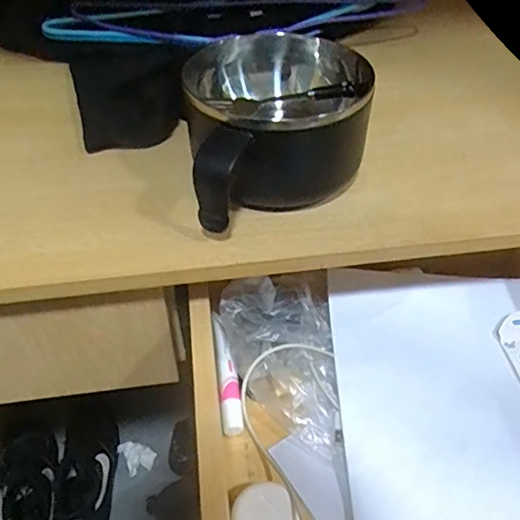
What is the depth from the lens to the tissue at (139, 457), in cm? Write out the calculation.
Edges: (132, 441), (146, 470)
Real size across the view ≈ 6.3 cm
Size in the image = √((146 − 132)² + (470 − 441)²) = 32 px
Focal length ≈ 520 px
Distance = focal length × real size ÷ size in the image = 520 × 6.3 ÷ 32 = 102.4 cm
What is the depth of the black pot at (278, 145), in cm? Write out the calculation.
Edges: (225, 38), (225, 230)
Real size across the view ≈ 15.1 cm
Size in the image = 230 − 38 = 192 px
Distance = focal length × real size ÷ size in the image = 520 × 15.1 ÷ 192 = 40.9 cm
